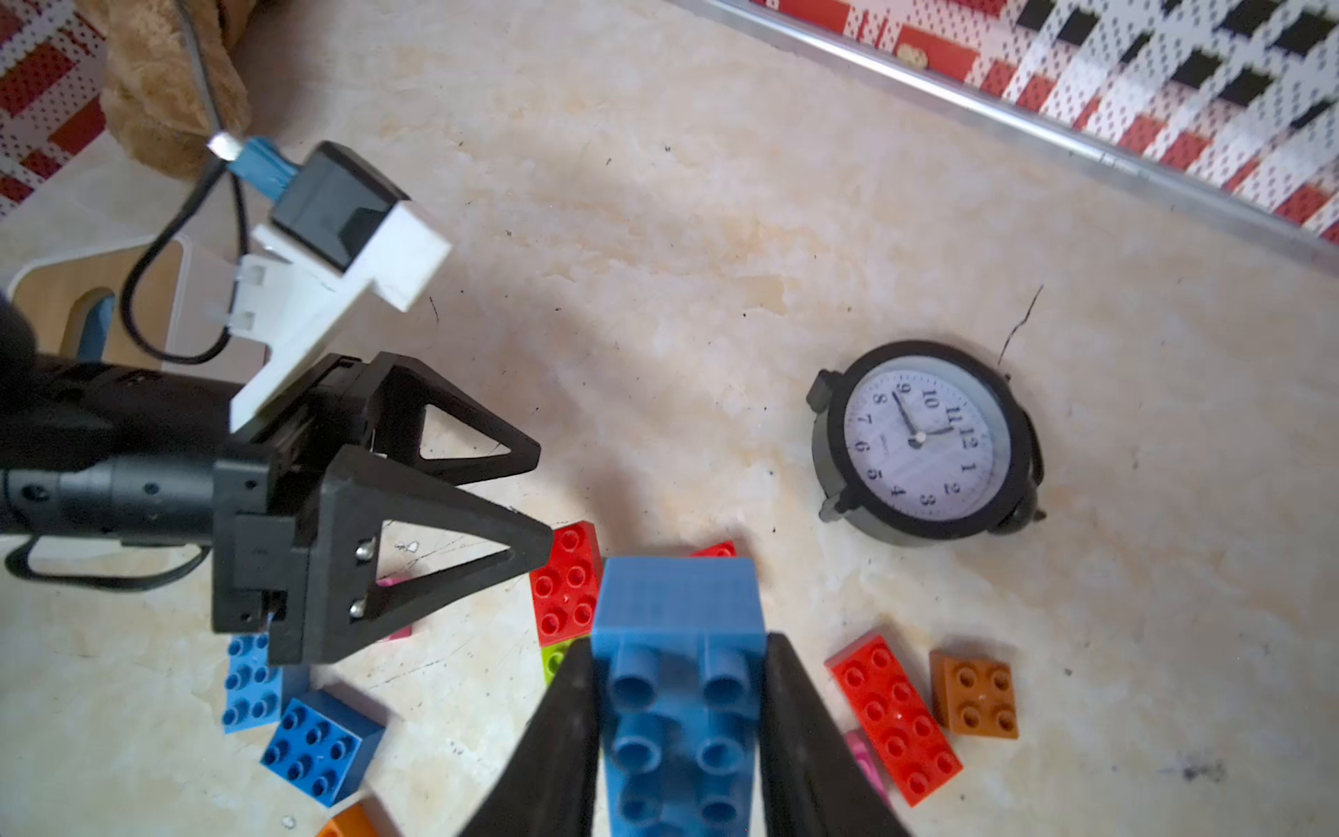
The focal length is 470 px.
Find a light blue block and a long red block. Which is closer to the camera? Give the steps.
Light blue block: pixel (262, 687), depth ~ 25.8 cm
Long red block: pixel (904, 734), depth ~ 22.6 cm
Comparison: 22.6 < 25.8
Closer: long red block
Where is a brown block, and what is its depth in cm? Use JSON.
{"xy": [973, 684], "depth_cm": 22.8}
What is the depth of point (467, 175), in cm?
38.4
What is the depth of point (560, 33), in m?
0.42
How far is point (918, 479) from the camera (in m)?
0.26
